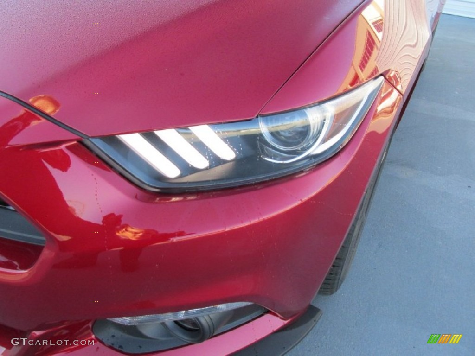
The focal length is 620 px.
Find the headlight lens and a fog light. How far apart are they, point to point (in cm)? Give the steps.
Headlight lens: pixel (237, 145), depth ≈ 120.0 cm
Fog light: pixel (177, 314), depth ≈ 126.2 cm
Difference in the image plane ≈ 36.5 cm
Depth difference = 126.2 - 120.0 = 6.2 cm
Distance = √(difference in the image plane² + depth difference²) = √(36.5² + 6.2²) = 37.0 cm
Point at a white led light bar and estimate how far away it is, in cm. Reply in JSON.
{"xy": [150, 154], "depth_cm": 116.2}
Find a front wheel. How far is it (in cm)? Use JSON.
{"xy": [351, 238], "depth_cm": 153.5}
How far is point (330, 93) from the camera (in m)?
1.245
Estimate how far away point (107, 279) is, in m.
1.152
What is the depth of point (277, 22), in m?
1.328
